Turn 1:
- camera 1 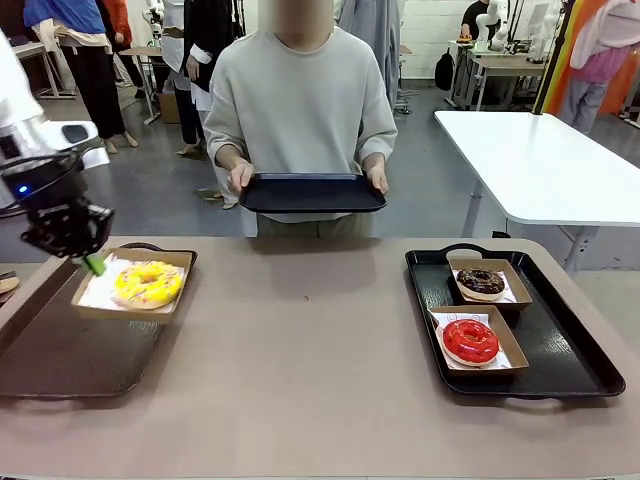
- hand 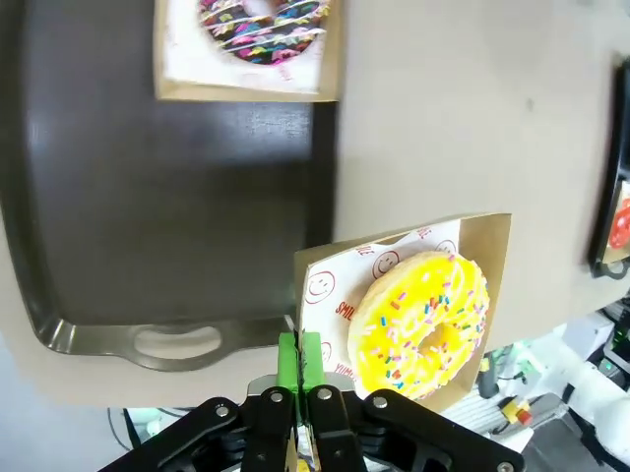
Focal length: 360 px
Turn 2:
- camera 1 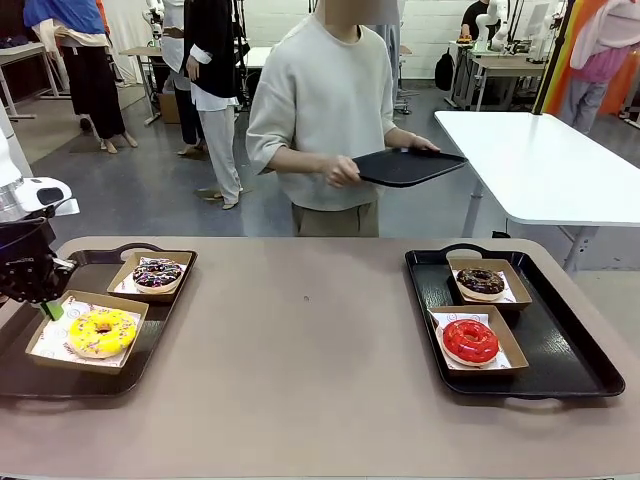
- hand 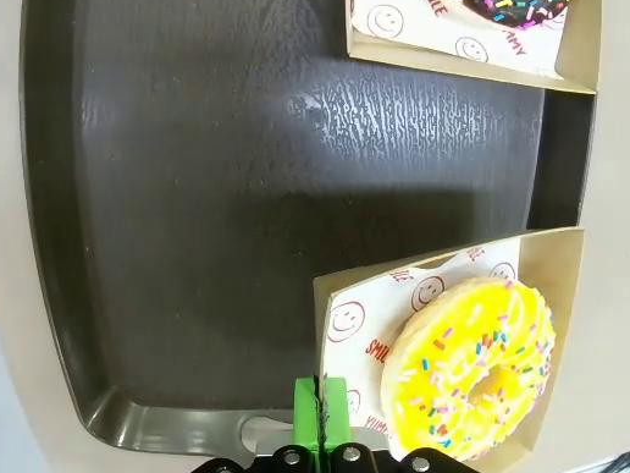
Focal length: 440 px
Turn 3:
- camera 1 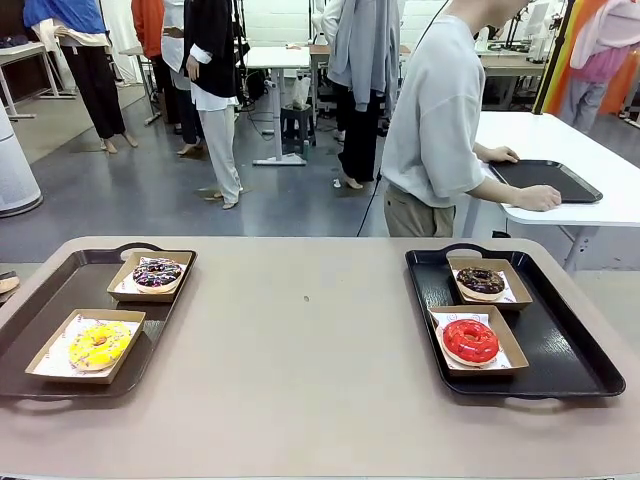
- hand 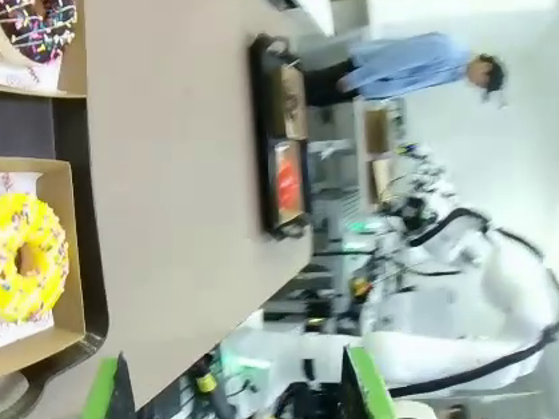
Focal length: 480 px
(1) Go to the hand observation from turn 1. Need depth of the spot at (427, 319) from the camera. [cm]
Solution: 17.3 centimeters
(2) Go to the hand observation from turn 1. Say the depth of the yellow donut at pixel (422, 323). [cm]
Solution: 17.3 centimeters
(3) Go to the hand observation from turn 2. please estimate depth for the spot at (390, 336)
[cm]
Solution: 16.6 centimeters
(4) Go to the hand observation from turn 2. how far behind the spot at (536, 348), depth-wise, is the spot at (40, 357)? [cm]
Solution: 7.0 centimeters
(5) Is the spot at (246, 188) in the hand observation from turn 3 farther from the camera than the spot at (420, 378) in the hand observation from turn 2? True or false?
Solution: True
